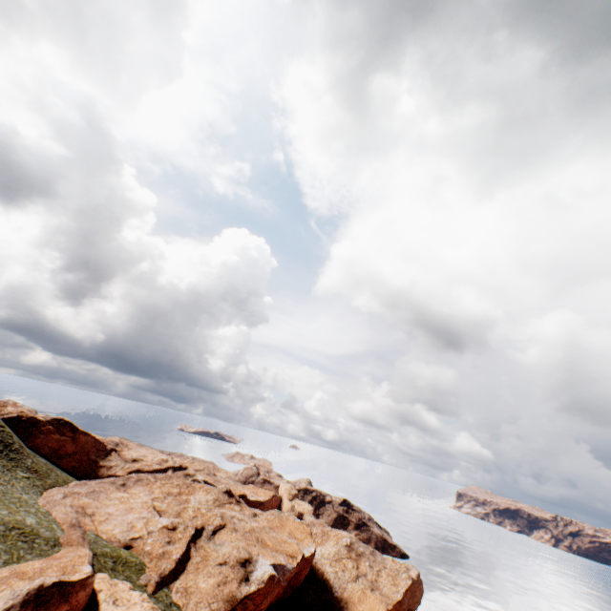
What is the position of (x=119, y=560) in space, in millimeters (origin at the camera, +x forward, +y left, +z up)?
(30688, 18652, -25653)

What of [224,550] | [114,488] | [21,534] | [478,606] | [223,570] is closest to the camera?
[21,534]

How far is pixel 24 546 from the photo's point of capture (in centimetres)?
2561

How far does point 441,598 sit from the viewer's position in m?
67.3

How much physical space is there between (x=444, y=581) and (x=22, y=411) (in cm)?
10147

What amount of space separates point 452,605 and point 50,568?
261 feet

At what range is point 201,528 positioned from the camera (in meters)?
41.7

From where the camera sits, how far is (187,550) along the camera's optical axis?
36562mm

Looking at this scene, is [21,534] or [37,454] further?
[37,454]

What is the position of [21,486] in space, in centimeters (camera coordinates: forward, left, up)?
(3741, 3478, -2215)

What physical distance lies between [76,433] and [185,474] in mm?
23404

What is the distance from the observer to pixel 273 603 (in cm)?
4162

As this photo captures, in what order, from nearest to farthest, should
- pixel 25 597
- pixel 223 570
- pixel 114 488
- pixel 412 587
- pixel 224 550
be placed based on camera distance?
pixel 25 597
pixel 223 570
pixel 224 550
pixel 114 488
pixel 412 587

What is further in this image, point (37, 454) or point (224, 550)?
point (37, 454)

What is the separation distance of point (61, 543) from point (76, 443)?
3737cm

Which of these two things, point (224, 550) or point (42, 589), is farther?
point (224, 550)

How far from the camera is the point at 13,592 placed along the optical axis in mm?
18469

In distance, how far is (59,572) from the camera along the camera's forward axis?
22.9 metres

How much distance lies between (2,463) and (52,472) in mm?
8388

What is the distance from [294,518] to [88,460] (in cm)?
4201

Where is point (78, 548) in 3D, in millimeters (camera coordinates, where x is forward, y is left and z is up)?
(29000, 21523, -23064)

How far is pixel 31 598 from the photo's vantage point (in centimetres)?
1816

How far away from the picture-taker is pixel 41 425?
54875mm
